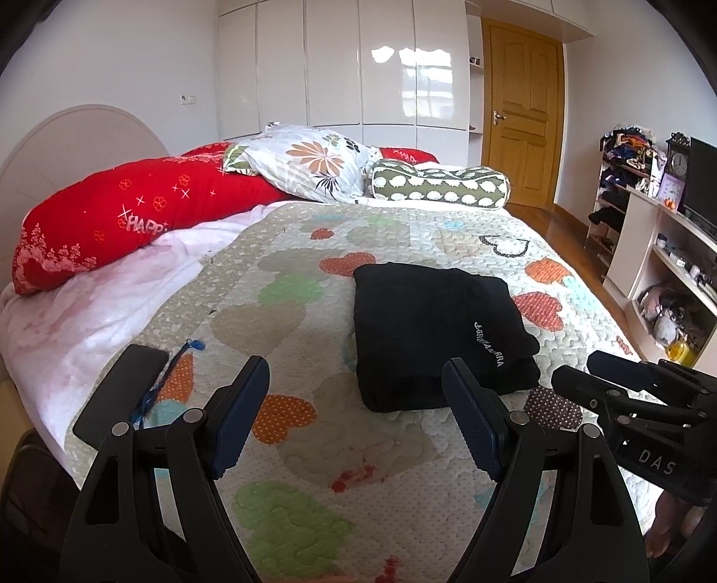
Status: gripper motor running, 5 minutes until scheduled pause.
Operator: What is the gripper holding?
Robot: Nothing
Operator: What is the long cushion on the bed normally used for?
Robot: Supporting the head or body
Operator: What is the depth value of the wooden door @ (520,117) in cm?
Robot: 208.7 centimetres or so.
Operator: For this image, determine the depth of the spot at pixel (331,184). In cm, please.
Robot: About 71.5 centimetres.
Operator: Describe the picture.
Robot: A bedroom with folded black clothing and a phone on a patterned bed, pillows and red bedding behind, and black gripper jaws in front.
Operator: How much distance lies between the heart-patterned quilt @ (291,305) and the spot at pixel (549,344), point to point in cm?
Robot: It comes to 34.2 centimetres.
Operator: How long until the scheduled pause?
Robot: 5 minutes
